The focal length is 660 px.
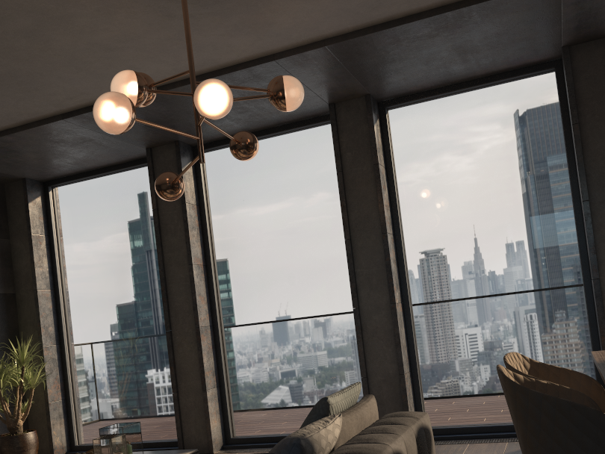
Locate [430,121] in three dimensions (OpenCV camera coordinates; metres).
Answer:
(1.11, -0.91, 5.88)

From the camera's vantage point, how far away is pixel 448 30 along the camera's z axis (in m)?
4.71

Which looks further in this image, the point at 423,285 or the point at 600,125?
the point at 423,285

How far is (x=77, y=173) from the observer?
720cm

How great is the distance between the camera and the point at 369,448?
263 centimetres

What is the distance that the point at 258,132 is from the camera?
21.1ft

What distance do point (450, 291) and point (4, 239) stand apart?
473 cm

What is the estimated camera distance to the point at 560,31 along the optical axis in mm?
4958

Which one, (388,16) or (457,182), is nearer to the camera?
(388,16)

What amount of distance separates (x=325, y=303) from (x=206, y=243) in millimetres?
1362

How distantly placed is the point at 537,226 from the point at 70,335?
4902 mm

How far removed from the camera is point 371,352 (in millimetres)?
5596

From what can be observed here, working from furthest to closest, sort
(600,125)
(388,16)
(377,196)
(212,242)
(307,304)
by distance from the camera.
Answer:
(212,242) > (307,304) > (377,196) > (600,125) > (388,16)

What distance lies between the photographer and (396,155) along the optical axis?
19.6ft

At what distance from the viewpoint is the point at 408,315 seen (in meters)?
5.74

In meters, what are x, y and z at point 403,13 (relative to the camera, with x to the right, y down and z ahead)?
(0.66, -1.38, 4.46)

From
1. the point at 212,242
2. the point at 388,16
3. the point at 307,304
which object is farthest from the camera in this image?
the point at 212,242

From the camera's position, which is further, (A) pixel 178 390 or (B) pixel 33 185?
(B) pixel 33 185

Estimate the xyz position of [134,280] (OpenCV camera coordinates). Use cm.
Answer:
(-176, 56, 687)

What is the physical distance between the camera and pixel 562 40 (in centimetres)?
513

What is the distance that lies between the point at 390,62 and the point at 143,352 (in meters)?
3.78

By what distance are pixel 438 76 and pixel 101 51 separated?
8.77 feet

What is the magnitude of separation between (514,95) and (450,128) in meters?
0.57
